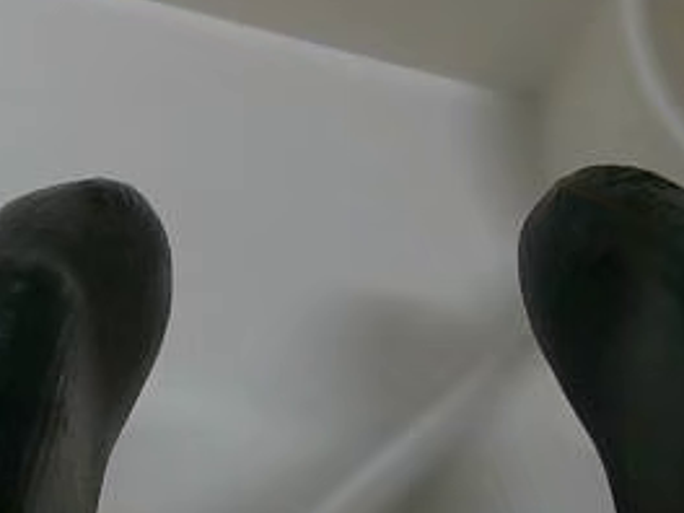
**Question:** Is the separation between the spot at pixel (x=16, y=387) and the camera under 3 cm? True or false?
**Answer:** false

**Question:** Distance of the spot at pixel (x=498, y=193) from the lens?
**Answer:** roughly 14.0 cm

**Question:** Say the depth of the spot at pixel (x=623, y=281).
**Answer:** roughly 8.5 cm

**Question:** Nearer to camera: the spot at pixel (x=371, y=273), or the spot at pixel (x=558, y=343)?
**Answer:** the spot at pixel (x=558, y=343)

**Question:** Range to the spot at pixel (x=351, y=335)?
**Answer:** roughly 12.3 cm

